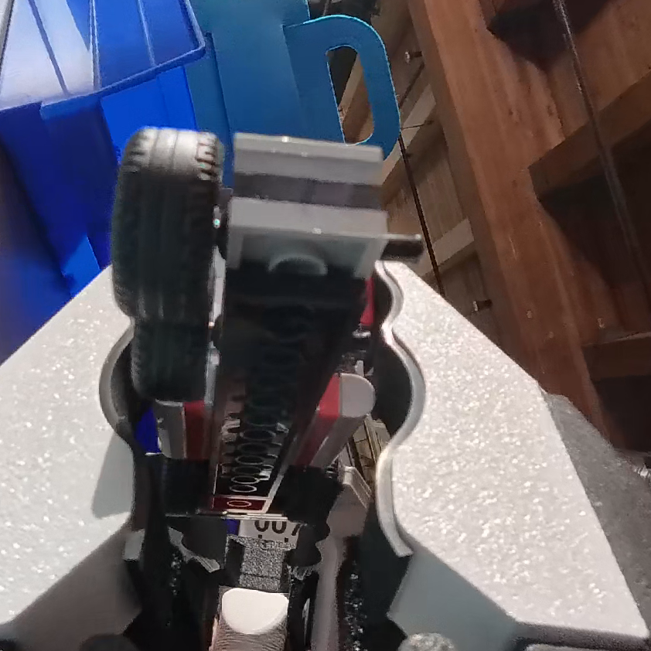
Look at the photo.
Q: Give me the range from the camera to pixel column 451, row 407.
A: about 9.2 cm
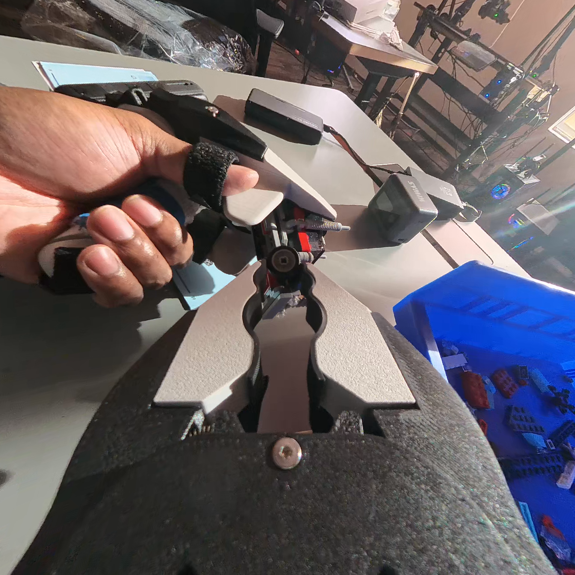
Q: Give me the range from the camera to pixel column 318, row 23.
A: about 89.5 cm
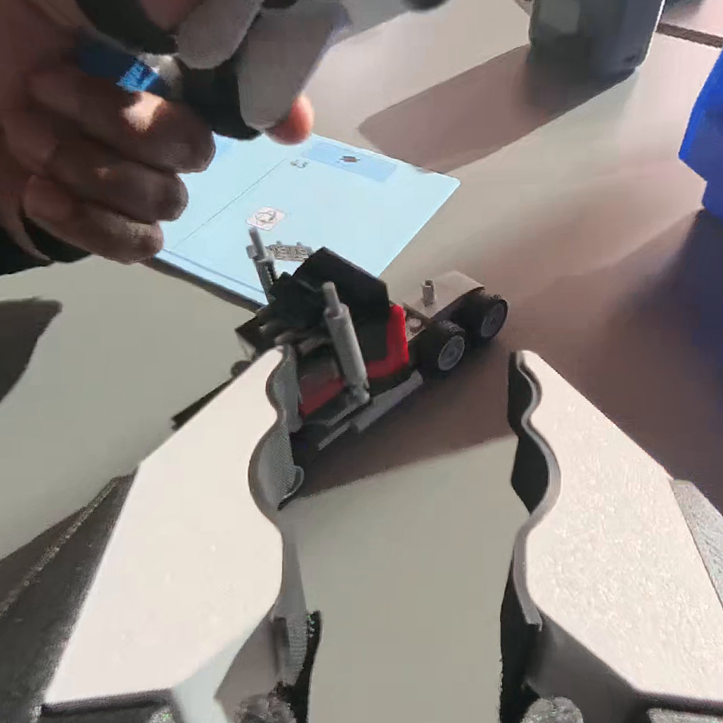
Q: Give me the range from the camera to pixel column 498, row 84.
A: about 37.3 cm
